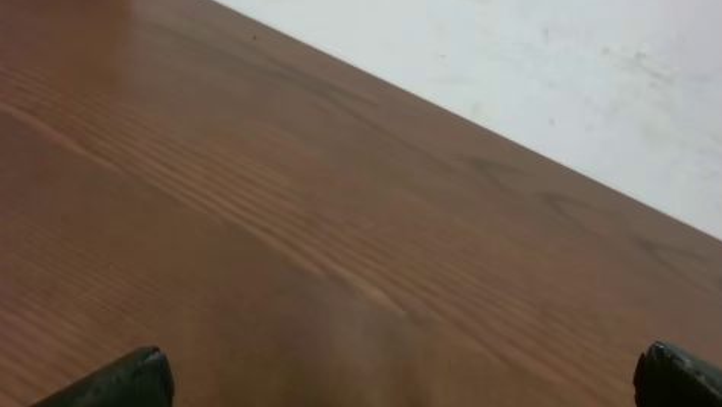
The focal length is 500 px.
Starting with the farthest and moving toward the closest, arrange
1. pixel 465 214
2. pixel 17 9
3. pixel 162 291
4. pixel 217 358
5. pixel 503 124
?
pixel 503 124 > pixel 17 9 > pixel 465 214 > pixel 162 291 > pixel 217 358

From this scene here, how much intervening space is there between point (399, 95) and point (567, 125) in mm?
208

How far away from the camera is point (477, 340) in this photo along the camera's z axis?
334 mm

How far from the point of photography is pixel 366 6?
1.965 feet

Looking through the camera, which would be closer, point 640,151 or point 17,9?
point 17,9

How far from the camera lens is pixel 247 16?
2.171 feet

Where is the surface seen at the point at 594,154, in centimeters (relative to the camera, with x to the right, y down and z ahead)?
(28.6, -6.0, 58.1)

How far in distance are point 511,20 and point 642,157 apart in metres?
0.227

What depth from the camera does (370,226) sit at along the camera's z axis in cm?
39.7

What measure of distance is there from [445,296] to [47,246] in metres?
0.251

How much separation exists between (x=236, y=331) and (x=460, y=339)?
0.475 ft

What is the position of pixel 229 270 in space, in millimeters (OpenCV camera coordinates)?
(-82, 42, 321)

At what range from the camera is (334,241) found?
1.219 ft

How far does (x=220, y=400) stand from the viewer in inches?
10.05

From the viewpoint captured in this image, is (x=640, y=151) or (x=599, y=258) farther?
(x=640, y=151)

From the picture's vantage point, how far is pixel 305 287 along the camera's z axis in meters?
0.329

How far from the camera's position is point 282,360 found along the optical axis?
28.2cm

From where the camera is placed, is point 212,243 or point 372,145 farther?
point 372,145

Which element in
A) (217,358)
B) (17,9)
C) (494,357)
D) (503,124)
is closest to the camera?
(217,358)

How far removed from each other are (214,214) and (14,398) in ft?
0.513

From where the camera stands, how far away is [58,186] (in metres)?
0.336

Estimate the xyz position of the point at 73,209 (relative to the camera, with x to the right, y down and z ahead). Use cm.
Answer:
(-17.8, 0.4, 32.4)

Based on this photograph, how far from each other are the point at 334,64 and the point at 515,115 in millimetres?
234
